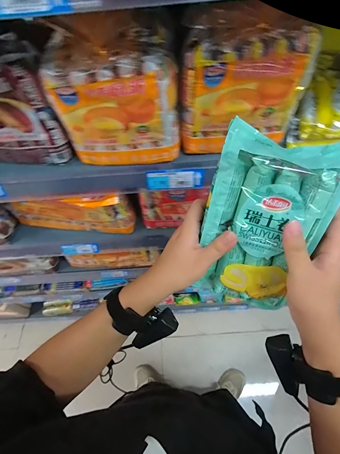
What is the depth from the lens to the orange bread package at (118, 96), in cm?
36.9
